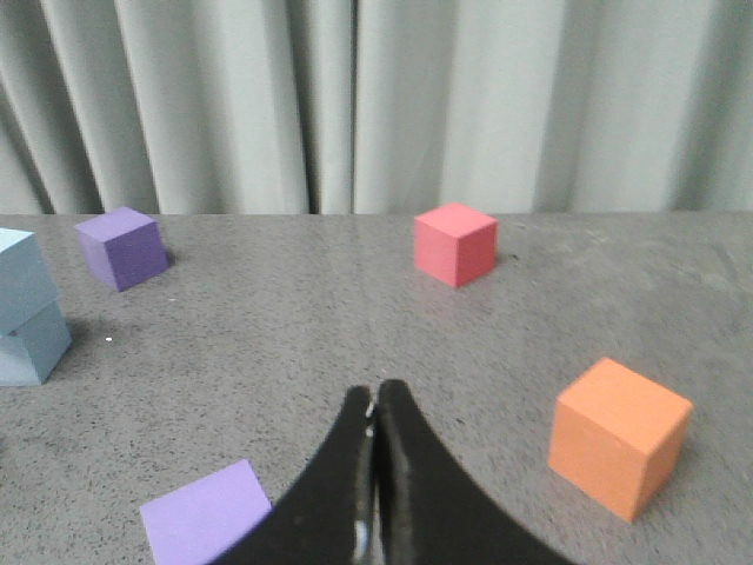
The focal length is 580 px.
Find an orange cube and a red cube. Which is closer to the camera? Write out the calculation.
Orange cube: pixel (620, 424), depth ≈ 35.2 cm
Red cube: pixel (455, 236), depth ≈ 56.9 cm
Compare the depths: 35.2 < 56.9
Closer to the camera: orange cube
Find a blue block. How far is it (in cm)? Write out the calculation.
Location: (27, 285)
Edges: (28, 232), (28, 319)
Size in the image = 319 − 232 = 87 px
Physical size ≈ 7.0 cm
Depth = focal length × physical size / size in the image = 580 × 7.0 / 87 = 46.7 cm
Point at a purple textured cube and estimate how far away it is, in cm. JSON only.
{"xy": [197, 520], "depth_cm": 30.4}
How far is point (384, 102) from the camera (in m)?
0.685
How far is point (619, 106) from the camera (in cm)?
71.3
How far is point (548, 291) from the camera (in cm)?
58.9
